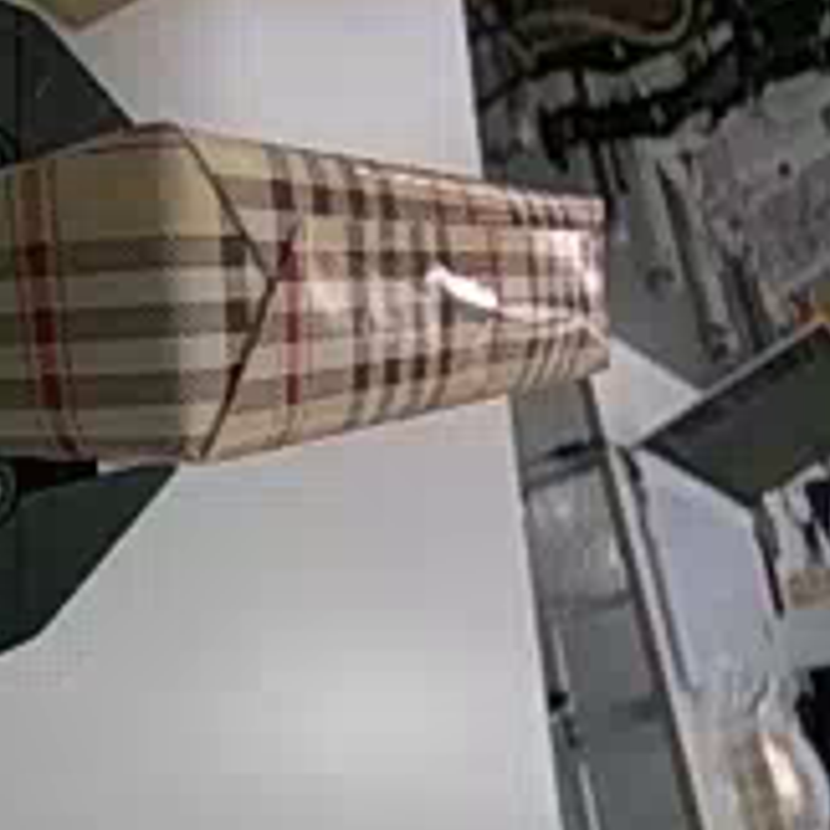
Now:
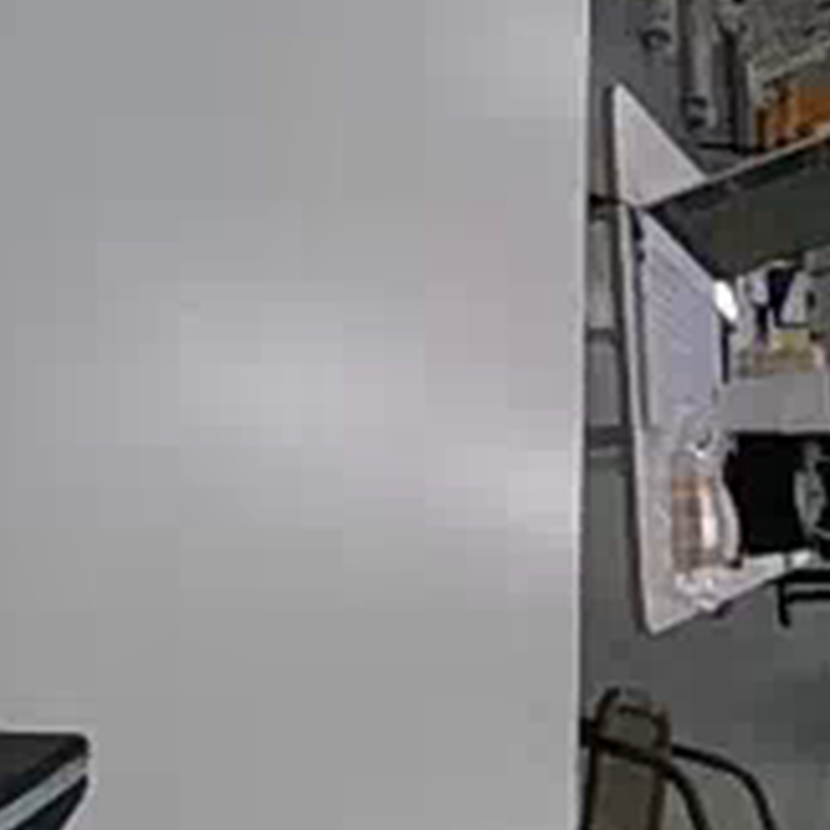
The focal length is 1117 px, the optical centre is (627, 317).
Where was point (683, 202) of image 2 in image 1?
[679, 430]
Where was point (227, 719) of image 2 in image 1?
out of view
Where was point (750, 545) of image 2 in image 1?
out of view
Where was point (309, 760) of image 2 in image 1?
out of view
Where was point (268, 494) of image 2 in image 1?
out of view
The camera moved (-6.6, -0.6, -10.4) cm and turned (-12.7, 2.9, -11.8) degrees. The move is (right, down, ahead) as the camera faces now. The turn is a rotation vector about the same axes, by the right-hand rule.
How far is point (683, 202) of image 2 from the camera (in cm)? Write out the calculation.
Same point in image 1: (679, 430)
Lens distortion: small
Corrected for the turn = (679, 430) rotated by (12.7, -2.9, 11.8) degrees = (624, 186)
Disparity in x = 624 - 683 = -59 px
Pixels from centre = 624 - 627 = -3 px
Depth = (focal length · move right - pixels from centre · move ahead) / disparity = (1117 · (-6.6) - (-3) · (-10.4)) / (-59) = (-7372.2 - 31.2) / (-59) = -7403.4 / (-59) = 125.5 cm
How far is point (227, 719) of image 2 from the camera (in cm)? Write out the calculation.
Same point in image 1: out of view, so can't triangulate
Depth by eye ≈ 33.2 cm
